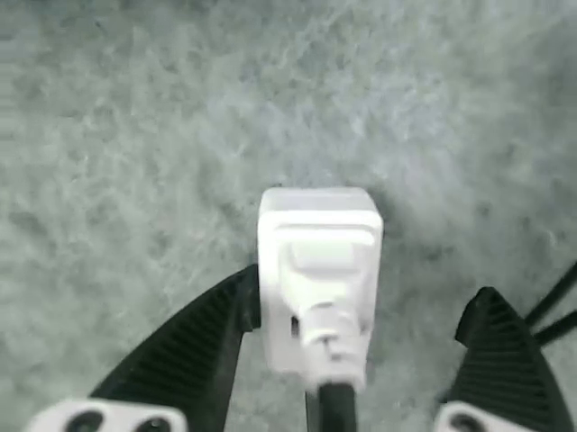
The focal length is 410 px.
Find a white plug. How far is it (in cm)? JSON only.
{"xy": [319, 234], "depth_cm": 9.6}
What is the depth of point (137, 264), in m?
0.119
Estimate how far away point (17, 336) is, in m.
0.127
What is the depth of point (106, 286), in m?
0.121
